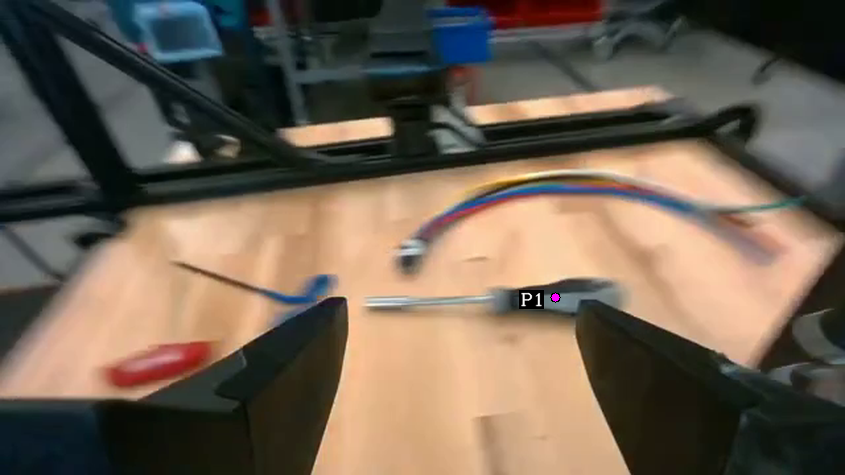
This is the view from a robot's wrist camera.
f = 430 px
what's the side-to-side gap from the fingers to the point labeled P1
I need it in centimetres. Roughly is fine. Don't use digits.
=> Right nine centimetres
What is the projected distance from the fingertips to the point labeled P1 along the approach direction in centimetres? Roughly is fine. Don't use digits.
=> Twenty centimetres
